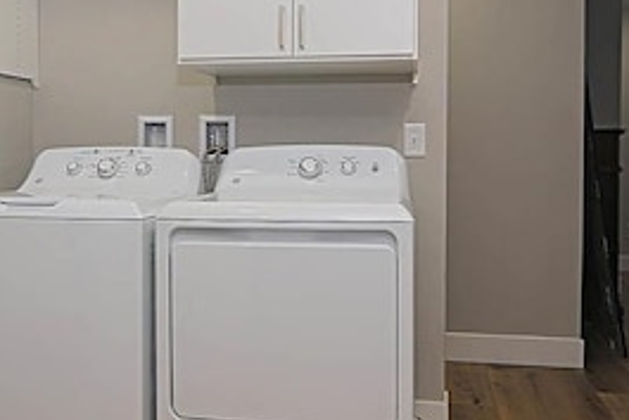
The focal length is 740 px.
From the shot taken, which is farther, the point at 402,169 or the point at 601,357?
the point at 601,357

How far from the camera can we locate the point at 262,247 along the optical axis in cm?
186

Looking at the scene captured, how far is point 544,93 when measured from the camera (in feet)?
12.1

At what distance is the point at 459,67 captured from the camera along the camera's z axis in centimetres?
372

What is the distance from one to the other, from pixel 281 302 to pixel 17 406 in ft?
2.55

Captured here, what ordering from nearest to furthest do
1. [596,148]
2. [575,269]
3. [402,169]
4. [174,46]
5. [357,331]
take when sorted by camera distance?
[357,331], [402,169], [174,46], [575,269], [596,148]

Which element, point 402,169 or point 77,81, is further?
point 77,81

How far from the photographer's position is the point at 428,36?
104 inches

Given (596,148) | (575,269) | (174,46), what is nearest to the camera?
(174,46)

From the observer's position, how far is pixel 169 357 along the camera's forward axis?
1.93 meters

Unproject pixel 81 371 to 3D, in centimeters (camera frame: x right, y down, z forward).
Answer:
(-61, 42, 194)

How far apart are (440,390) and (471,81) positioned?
5.47 ft

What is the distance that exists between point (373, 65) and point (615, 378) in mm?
2111

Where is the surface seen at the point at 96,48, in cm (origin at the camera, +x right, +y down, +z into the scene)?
(-86, -64, 283)

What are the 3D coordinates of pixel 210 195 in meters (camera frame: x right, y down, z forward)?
(-0.34, -0.05, 2.40)

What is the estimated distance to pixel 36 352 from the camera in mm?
1957

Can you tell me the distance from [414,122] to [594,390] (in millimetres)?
1575

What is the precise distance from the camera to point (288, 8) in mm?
2159

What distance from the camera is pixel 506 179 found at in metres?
3.76

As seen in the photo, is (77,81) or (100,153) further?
(77,81)

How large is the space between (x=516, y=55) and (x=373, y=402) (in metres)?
2.40

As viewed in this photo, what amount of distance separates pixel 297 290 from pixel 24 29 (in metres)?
1.68

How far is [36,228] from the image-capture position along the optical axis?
1.94 m
